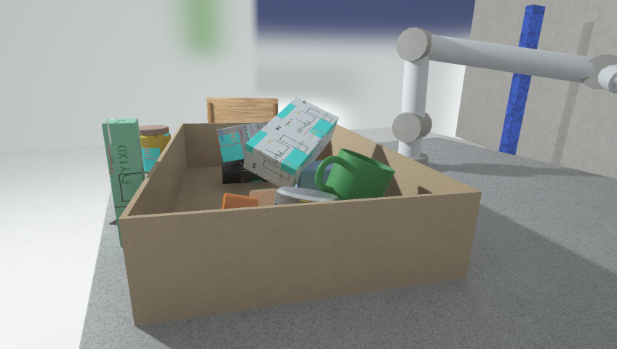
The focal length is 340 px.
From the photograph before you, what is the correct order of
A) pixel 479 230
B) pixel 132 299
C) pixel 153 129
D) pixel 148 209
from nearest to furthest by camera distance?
1. pixel 132 299
2. pixel 148 209
3. pixel 479 230
4. pixel 153 129

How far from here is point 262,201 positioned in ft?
2.04

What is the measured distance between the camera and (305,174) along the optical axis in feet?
1.93

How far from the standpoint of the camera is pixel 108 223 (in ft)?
1.91

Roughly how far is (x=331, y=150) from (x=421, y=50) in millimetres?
340

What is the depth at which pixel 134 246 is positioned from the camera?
32.9 cm

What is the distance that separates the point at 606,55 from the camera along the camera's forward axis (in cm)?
80.3

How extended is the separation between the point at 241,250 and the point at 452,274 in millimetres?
274

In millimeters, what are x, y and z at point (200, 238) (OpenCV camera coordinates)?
(-108, 64, 343)

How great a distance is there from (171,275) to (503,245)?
1.589 feet

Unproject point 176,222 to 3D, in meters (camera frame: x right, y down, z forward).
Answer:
(-0.128, 0.047, 0.333)

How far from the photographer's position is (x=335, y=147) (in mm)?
918

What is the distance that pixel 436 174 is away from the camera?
19.39 inches

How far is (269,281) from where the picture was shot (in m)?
0.38

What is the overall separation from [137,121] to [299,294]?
0.33 metres

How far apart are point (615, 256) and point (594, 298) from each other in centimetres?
15.4

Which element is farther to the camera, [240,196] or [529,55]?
[529,55]

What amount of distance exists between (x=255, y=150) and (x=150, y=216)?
0.854ft

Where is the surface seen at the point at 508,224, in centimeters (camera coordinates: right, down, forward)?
(36.0, 9.0, 61.4)

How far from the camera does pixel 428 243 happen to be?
418 millimetres

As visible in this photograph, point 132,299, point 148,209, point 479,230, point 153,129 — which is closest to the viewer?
point 132,299

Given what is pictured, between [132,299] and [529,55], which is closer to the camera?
[132,299]

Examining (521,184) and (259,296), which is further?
(521,184)
